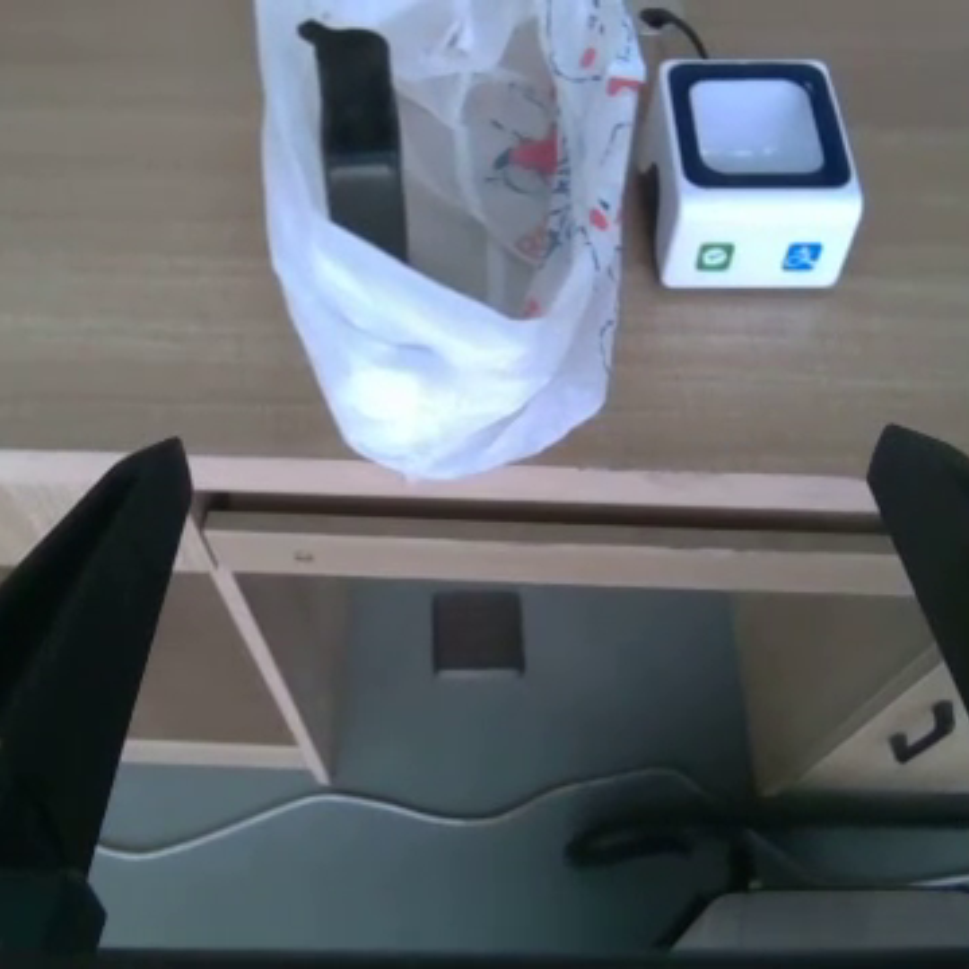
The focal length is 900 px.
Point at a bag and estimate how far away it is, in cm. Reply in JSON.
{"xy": [458, 337], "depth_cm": 32.3}
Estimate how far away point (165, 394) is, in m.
0.438
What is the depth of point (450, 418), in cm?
35.2
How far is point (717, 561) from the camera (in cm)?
51.8
